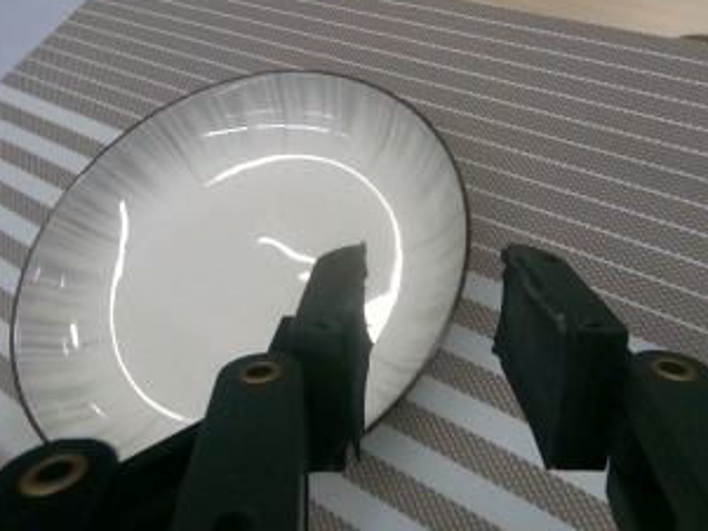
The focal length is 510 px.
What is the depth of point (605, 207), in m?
0.209
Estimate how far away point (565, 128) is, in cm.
23.2
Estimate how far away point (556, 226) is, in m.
0.209
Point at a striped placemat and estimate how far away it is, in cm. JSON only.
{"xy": [645, 146], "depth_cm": 21.9}
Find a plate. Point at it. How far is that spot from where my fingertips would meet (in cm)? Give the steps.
Where the fingertips would meet: at (427, 288), depth ≈ 11.2 cm
Plate: at (290, 165), depth ≈ 24.1 cm
Ahead = object depth - fingertip depth = 24.1 - 11.2 = 12.9 cm
Right of the fingertips ≈ -5.4 cm
Down from the fingertips ≈ -4.9 cm
Total distance = √(ahead² + right² + down²) = √(12.9² + (-5.4)² + (-4.9)²) = 14.8 cm
